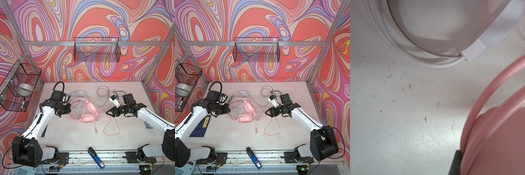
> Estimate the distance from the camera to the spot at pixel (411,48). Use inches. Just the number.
8.7
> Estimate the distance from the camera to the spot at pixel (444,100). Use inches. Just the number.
9.3
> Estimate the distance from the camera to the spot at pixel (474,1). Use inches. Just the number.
9.0
